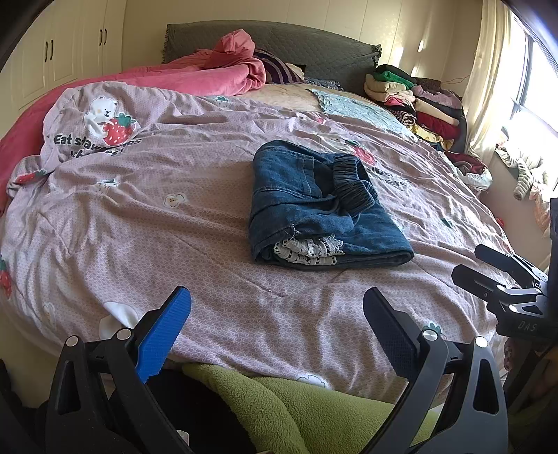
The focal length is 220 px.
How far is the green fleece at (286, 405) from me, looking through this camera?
107 mm.
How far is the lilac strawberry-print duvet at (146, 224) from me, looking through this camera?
208 mm.
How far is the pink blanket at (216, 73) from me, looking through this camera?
657 mm.
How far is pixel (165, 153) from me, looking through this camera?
313 mm.
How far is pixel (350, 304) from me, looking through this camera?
187 mm.
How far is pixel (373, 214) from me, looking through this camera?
265 mm.
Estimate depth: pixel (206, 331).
157 mm.
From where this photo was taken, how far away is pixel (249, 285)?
186 mm.
